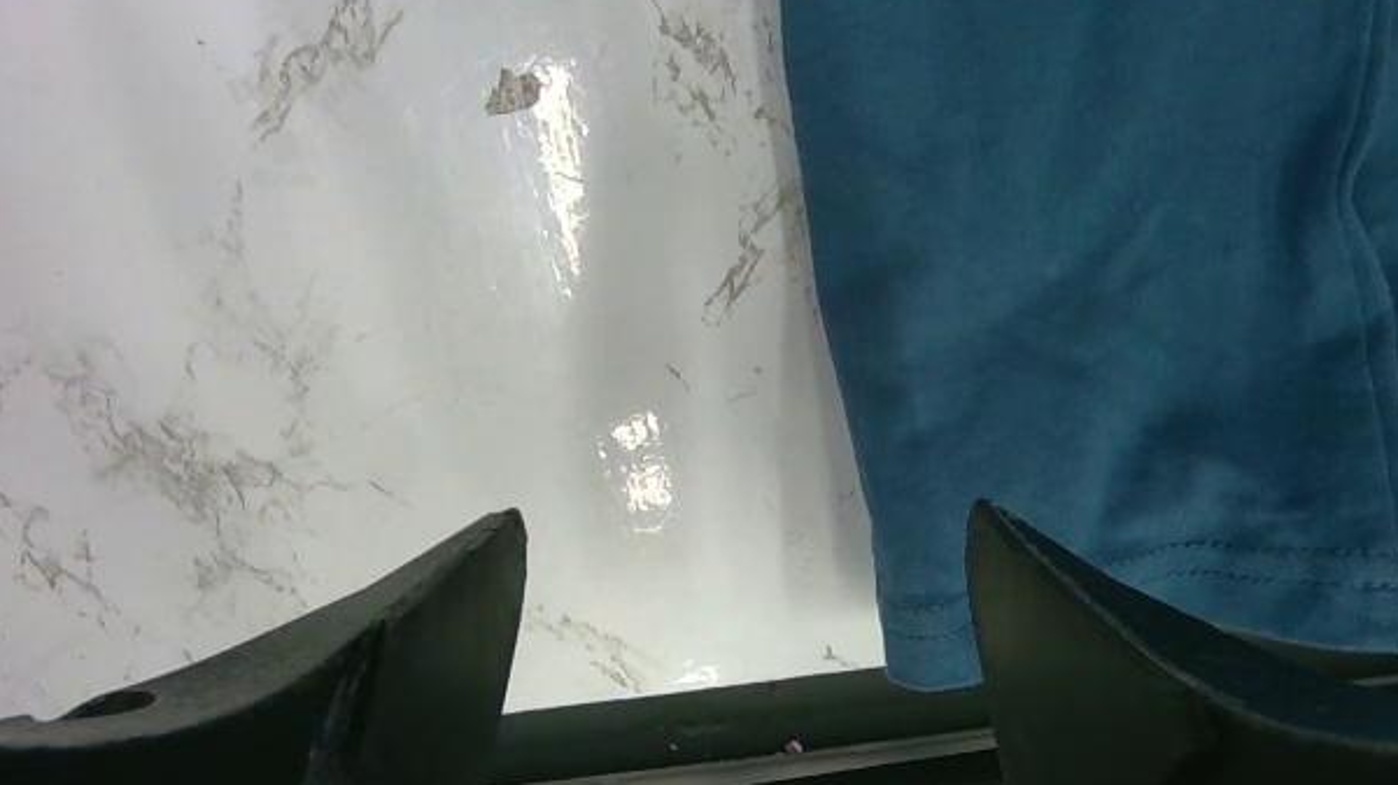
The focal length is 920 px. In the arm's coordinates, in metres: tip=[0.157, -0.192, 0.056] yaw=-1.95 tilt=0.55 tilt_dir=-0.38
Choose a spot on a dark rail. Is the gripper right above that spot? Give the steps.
Dark rail: at (690, 720)
Going straight down, the gripper lands at: (743, 432)
Offset right in the image ≈ -0.014 m
Offset up in the image ≈ -0.079 m
Image right, in the arm's axes = (cos(yaw), sin(yaw)) = (cos(-1.95), sin(-1.95)) = (-0.370, -0.929)
Image up, in the arm's axes = (-sin(yaw), cos(yaw)) = (0.929, -0.370)
Move = offset right × image right + offset up × image up = -0.014 × (-0.370, -0.929) + (-0.079) × (0.929, -0.370) = (-0.068, 0.042) m
Target = tip + move = (0.157, -0.192) + (-0.068, 0.042) = (0.089, -0.150) m
Distance to move = √((-0.068)² + 0.042²) = 0.080 m
Lined up (within 0.02 m)? 0.080 ≥ 0.02, so no
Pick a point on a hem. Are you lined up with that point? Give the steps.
Hem: at (1182, 564)
Going straight down, the gripper lands at: (743, 432)
Offset right in the image ≈ 0.093 m
Offset up in the image ≈ -0.026 m
Image right, in the arm's axes = (cos(yaw), sin(yaw)) = (cos(-1.95), sin(-1.95)) = (-0.370, -0.929)
Image up, in the arm's axes = (-sin(yaw), cos(yaw)) = (0.929, -0.370)
Move = offset right × image right + offset up × image up = 0.093 × (-0.370, -0.929) + (-0.026) × (0.929, -0.370) = (-0.059, -0.077) m
Target = tip + move = (0.157, -0.192) + (-0.059, -0.077) = (0.098, -0.269) m
Distance to move = √((-0.059)² + (-0.077)²) = 0.097 m
Lined up (within 0.02 m)? 0.097 ≥ 0.02, so no
